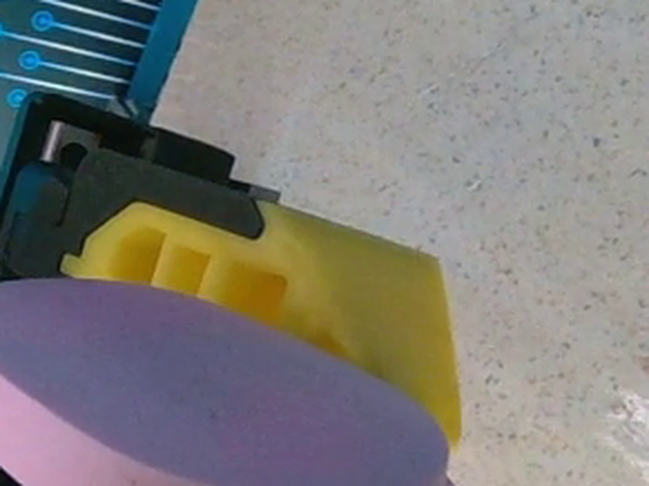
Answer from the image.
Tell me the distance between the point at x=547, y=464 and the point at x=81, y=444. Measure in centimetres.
I get 37 centimetres.
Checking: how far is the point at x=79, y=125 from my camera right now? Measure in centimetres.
That's 17 centimetres.
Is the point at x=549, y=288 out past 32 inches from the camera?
No
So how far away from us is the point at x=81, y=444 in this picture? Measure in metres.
Roughly 0.07 metres from the viewpoint.
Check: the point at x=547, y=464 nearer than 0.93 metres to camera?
Yes
